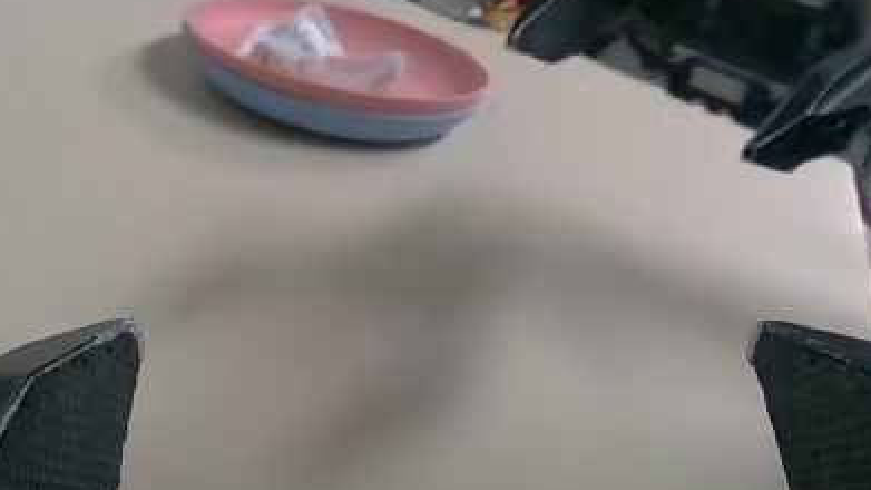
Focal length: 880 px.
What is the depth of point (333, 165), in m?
0.463
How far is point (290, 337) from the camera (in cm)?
33.2
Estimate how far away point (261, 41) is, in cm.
56.5
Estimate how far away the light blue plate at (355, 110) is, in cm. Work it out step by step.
True span ≈ 13.8 cm
Opposite edges: (208, 79), (448, 131)
Span in pixels = √((448 - 208)² + (131 - 79)²) = 246 px
Depth = focal length · true span / span in pixels = 880 · 13.8 / 246 = 49.4 cm
